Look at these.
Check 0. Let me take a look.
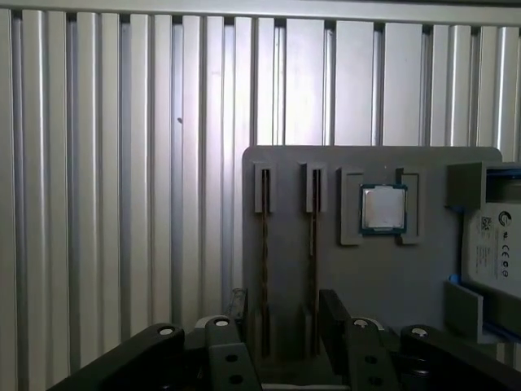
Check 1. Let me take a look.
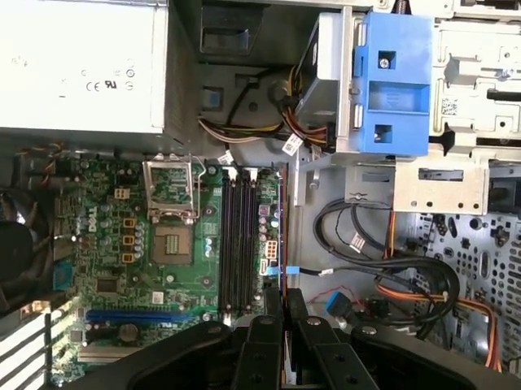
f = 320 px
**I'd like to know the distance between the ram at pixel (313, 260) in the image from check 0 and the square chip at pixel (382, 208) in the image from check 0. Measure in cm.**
6.5

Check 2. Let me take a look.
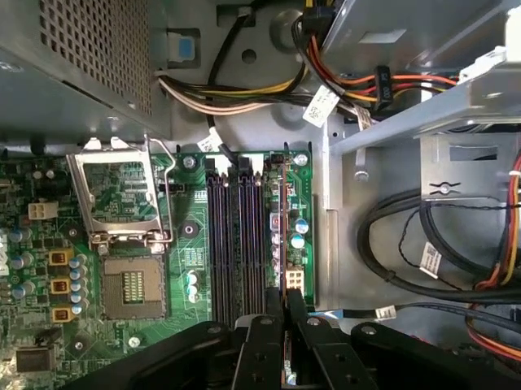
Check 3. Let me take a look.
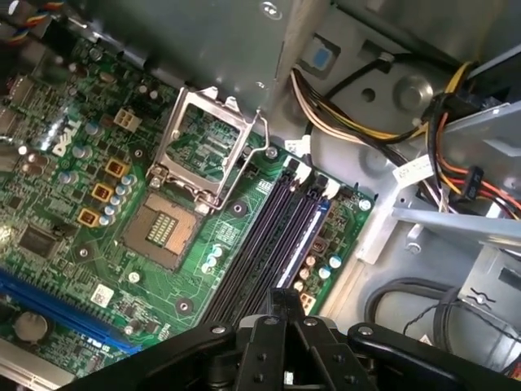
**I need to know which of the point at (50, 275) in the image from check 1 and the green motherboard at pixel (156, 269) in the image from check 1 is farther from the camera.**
green motherboard at pixel (156, 269) in the image from check 1

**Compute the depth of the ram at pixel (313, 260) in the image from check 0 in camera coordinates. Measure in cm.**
24.7

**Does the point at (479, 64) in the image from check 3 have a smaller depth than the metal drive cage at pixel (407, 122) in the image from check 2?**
no

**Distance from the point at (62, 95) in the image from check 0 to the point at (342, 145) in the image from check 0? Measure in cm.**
21.8

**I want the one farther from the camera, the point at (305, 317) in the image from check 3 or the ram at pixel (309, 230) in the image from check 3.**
ram at pixel (309, 230) in the image from check 3

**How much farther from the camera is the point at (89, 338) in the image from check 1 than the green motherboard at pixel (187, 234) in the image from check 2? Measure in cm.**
12.6

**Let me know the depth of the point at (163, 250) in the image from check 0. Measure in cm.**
25.2

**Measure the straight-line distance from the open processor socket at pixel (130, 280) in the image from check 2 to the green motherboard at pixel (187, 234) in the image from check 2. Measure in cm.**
4.7

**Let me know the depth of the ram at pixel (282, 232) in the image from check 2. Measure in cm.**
20.3

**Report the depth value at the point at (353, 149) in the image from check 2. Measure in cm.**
17.4

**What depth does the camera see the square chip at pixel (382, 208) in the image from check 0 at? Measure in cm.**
23.8

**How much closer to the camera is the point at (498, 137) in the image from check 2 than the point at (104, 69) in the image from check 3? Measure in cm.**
4.0

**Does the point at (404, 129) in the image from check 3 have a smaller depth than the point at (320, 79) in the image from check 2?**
no

